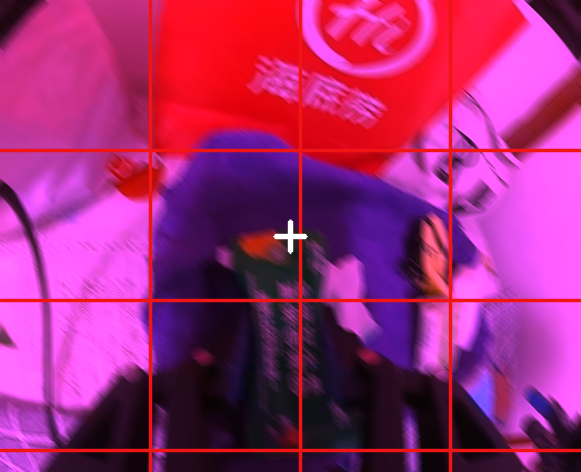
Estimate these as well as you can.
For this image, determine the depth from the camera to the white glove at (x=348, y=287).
150 millimetres.
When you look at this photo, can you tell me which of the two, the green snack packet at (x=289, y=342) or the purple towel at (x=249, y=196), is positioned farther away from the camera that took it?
The purple towel.
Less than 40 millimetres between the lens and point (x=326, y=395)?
Nope.
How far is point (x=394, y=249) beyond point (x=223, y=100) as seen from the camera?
95 millimetres.
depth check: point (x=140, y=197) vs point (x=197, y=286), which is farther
Point (x=140, y=197).
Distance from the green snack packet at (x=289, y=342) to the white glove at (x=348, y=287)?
62 millimetres.
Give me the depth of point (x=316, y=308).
112 millimetres.
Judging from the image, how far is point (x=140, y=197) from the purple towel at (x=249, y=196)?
83 millimetres.
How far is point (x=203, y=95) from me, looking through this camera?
133 millimetres.
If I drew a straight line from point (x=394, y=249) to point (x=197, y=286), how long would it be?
197 millimetres.
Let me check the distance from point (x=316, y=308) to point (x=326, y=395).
42 millimetres.
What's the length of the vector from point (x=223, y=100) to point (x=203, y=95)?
14 millimetres.
